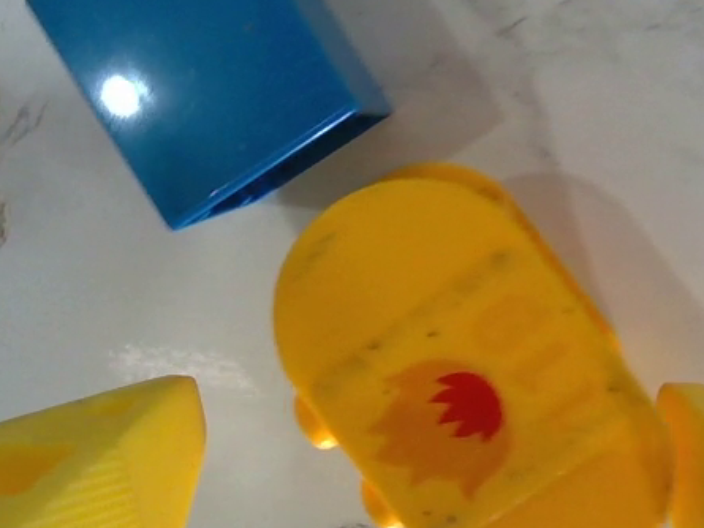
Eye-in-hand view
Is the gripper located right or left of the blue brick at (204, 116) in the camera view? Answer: right
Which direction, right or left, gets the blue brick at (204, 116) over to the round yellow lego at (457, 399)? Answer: right
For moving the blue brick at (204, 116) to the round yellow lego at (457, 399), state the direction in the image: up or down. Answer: down
